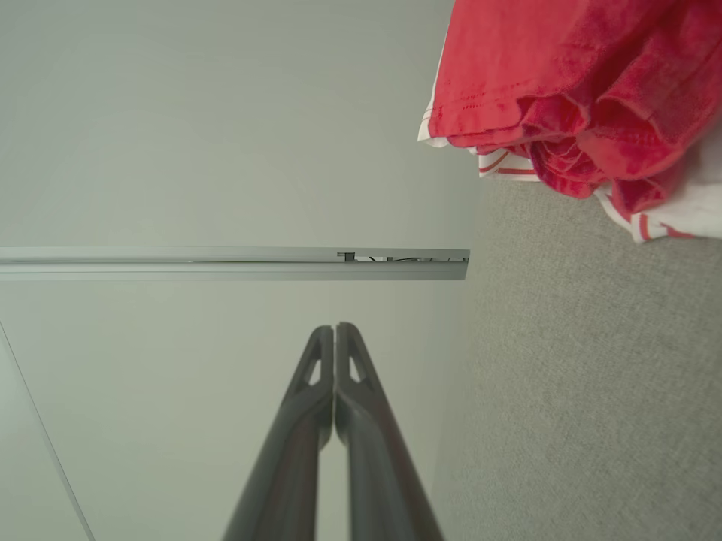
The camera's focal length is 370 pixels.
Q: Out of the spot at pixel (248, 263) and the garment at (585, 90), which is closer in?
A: That would be the garment at (585, 90).
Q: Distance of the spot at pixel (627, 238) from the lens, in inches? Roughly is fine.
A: I'd say 7 inches.
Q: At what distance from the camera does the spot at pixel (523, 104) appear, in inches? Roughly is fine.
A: It's roughly 6 inches from the lens.
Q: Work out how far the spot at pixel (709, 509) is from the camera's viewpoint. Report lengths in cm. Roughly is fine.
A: Around 13 centimetres.
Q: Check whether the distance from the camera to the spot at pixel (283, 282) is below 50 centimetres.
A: no
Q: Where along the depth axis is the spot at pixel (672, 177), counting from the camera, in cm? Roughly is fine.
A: Roughly 15 centimetres from the viewpoint.
